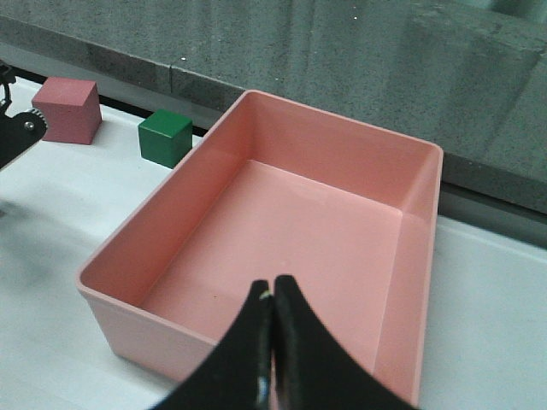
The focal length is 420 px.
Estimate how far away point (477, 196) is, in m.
0.51
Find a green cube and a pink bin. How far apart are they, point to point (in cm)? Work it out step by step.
Green cube: pixel (166, 131), depth ≈ 51.1 cm
Pink bin: pixel (320, 196), depth ≈ 52.7 cm
Gap in the image plane ≈ 20.4 cm
Depth gap = 52.7 − 51.1 = 1.6 cm
Total distance = √(gap in the image plane² + depth gap²) = √(20.4² + 1.6²) = 20.5 cm
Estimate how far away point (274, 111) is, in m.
0.51
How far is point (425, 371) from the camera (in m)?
0.38
